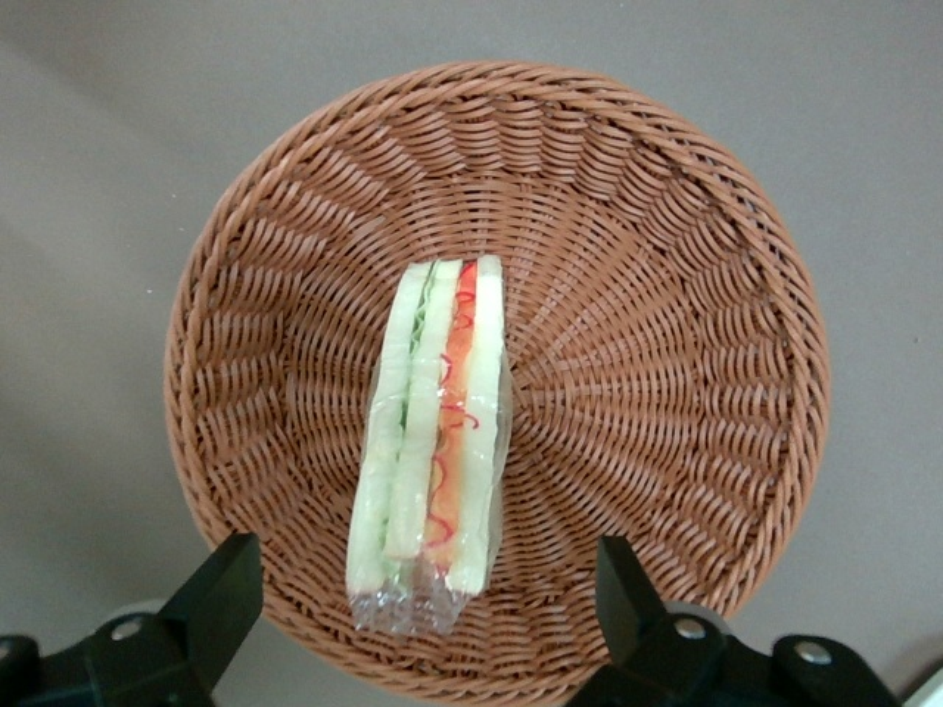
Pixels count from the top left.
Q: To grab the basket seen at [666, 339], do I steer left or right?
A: Right.
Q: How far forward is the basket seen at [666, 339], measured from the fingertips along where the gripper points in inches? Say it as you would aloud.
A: Five inches.
